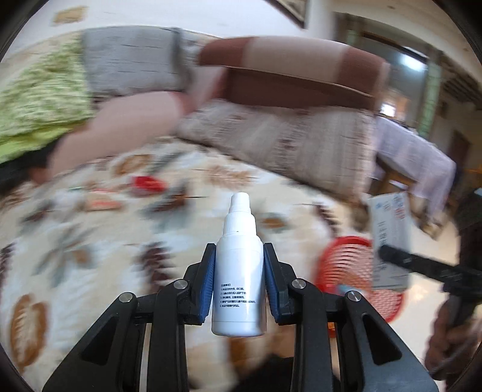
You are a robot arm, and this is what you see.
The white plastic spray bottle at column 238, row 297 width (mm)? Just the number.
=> 27
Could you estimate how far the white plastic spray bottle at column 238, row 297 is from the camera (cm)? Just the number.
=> 8.2
